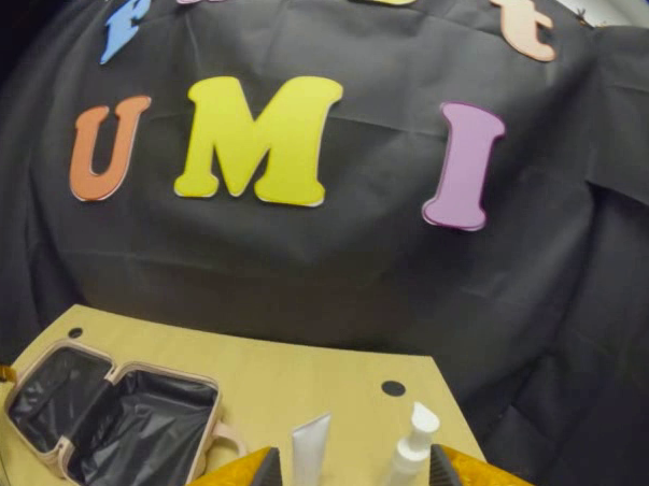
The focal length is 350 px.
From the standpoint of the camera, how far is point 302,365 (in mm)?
743

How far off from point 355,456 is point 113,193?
0.87 m

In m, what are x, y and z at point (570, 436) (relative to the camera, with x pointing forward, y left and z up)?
(0.637, -0.673, -0.544)

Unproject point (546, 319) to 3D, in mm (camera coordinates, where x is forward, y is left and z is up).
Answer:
(797, -598, -202)

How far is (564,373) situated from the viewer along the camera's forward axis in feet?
2.41

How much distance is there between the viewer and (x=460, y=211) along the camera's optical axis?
0.74 meters

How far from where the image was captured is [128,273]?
2.716 ft

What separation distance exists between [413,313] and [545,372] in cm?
46.4

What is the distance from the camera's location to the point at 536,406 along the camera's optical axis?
0.79 m

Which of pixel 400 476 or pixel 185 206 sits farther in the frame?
pixel 185 206

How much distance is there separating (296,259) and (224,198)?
0.748 ft

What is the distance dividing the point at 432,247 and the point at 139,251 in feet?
2.33

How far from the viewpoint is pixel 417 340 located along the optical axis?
82.3 cm

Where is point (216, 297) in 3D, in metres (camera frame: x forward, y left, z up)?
(0.822, 0.262, -0.138)

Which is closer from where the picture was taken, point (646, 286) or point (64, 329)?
point (646, 286)

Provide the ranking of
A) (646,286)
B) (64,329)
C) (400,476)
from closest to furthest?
(400,476)
(646,286)
(64,329)

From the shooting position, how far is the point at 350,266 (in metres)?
0.78

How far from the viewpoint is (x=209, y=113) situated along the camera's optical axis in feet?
2.39

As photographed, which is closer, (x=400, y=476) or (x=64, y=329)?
(x=400, y=476)

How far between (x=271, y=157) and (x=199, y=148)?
17.1 centimetres

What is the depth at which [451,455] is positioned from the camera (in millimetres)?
110

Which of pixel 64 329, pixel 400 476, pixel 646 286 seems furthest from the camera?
pixel 64 329

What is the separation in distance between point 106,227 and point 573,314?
126.7cm
